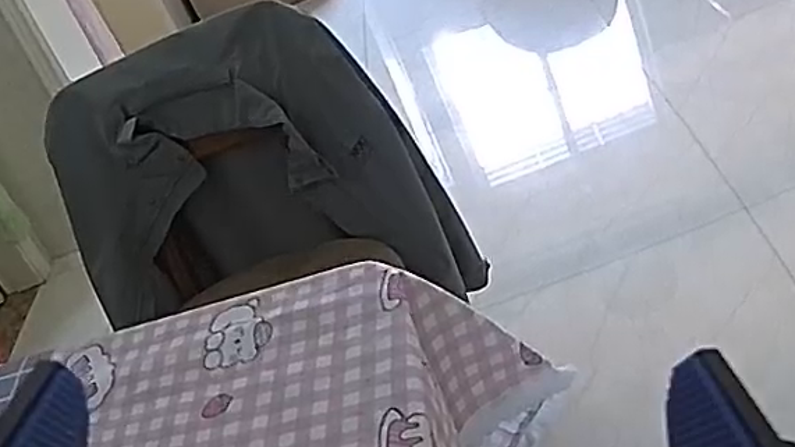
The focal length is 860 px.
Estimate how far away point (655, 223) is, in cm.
171.8
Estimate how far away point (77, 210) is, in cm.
130.0
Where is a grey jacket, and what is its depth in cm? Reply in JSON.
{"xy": [345, 173], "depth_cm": 128.3}
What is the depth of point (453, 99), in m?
2.56
